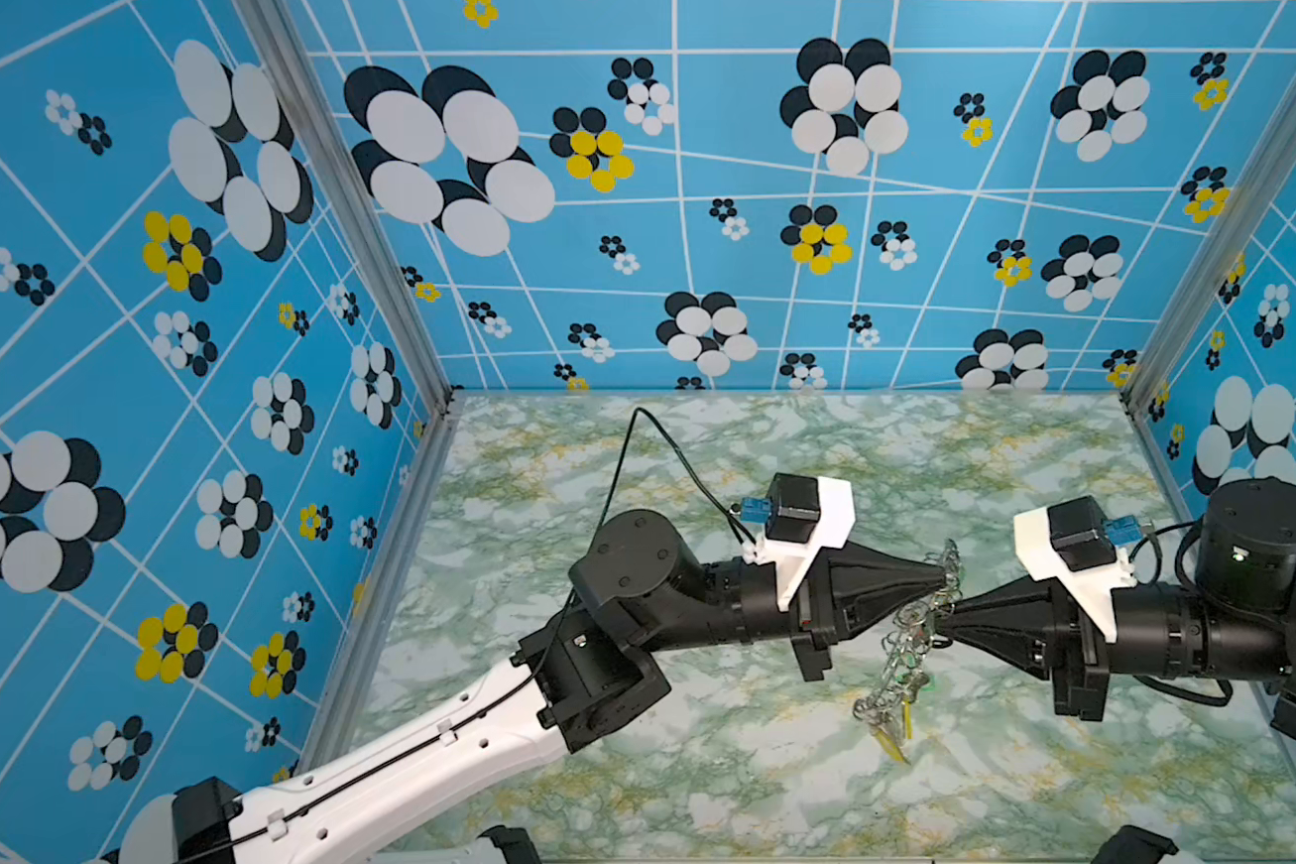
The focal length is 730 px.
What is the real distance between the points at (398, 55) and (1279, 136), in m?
1.060
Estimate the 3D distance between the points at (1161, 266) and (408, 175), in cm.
106.4
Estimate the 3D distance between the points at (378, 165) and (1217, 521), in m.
1.011
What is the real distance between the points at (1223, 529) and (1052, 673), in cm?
15.1
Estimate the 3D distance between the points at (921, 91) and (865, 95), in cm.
6.9
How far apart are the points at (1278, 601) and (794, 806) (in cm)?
57.7
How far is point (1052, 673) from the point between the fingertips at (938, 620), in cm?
8.0
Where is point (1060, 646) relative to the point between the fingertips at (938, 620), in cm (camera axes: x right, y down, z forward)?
6.3, 0.5, -4.9
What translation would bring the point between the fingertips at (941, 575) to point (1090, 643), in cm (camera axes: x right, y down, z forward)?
7.8, 3.4, -4.1
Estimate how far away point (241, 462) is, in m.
0.791
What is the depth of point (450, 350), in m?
1.199
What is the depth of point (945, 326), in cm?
115.8
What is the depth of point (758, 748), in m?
0.864
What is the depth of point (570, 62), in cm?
86.8
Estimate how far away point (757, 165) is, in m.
0.963
